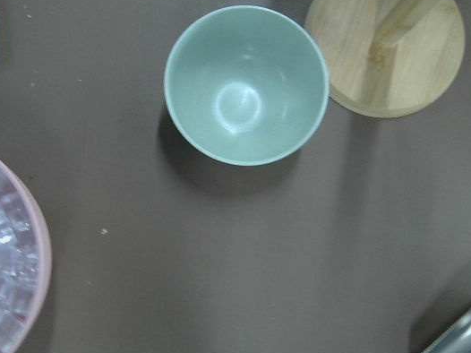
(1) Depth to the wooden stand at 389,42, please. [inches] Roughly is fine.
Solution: It's about 15 inches away.
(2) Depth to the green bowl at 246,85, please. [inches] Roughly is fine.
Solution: It's about 15 inches away.
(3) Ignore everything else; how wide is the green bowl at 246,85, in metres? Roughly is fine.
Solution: That'd be about 0.13 metres.
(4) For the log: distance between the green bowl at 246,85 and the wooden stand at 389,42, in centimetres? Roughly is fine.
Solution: 13 centimetres or so.
